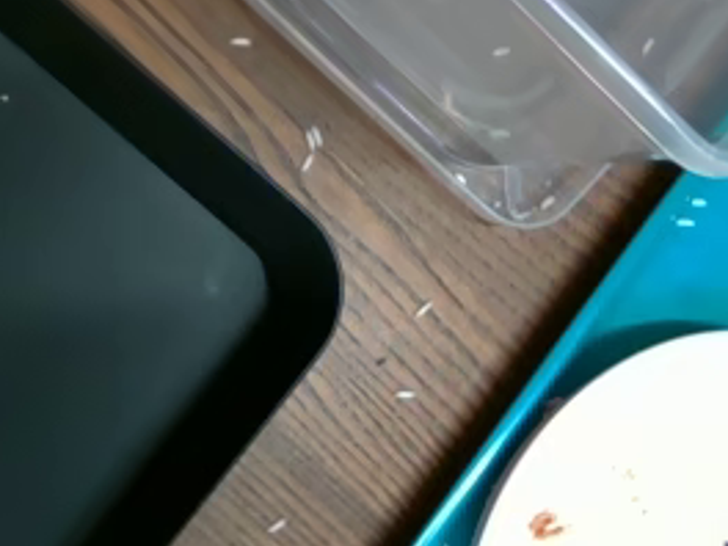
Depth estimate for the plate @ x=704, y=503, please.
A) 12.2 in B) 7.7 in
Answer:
A)
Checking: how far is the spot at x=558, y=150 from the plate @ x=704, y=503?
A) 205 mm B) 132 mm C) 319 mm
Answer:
B)
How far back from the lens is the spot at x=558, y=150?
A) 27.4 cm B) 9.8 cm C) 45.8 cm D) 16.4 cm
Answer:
A)
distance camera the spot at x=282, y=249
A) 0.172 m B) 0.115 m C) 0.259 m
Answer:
C)
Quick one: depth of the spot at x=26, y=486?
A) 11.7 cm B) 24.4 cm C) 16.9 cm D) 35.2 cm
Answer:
B)
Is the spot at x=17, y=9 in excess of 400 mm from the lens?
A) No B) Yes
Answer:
A)
